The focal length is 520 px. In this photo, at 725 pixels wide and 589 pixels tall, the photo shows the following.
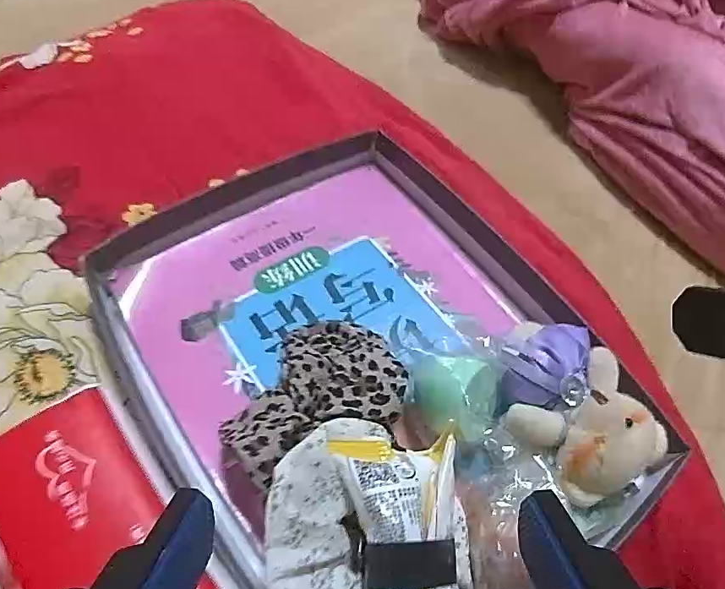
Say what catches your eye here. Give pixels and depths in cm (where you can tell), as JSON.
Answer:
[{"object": "banded snack packet", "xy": [411, 568], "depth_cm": 17.5}, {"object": "plush bunny", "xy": [605, 437], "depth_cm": 21.3}, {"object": "leopard scrunchie", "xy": [335, 365], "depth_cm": 24.5}, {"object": "crumpled pink quilt", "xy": [677, 35], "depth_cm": 36.6}, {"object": "white floral scrunchie", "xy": [301, 526], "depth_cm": 18.5}, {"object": "red tissue box", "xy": [111, 542]}]

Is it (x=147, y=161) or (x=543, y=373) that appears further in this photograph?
(x=147, y=161)

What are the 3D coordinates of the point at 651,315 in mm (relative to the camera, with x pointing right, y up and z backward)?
(212, -10, -341)

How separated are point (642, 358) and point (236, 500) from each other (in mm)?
261

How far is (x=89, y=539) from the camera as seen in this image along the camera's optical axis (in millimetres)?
147

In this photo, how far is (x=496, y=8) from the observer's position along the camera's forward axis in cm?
46.0

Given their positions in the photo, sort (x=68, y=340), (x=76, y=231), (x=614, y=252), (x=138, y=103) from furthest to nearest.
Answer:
1. (x=138, y=103)
2. (x=614, y=252)
3. (x=76, y=231)
4. (x=68, y=340)

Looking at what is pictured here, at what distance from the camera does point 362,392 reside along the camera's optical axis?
0.237 metres

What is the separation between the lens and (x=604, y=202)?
40.7cm

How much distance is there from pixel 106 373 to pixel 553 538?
0.855ft

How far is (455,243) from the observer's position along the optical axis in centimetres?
34.9

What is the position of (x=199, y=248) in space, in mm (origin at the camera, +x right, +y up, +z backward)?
(-104, 31, -325)

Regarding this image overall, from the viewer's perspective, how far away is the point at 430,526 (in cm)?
18.7

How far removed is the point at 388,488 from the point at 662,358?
239 mm

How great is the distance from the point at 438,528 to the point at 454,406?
5.5cm

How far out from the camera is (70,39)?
529 mm

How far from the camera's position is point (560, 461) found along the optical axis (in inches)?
8.64

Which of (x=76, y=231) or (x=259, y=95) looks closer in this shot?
(x=76, y=231)
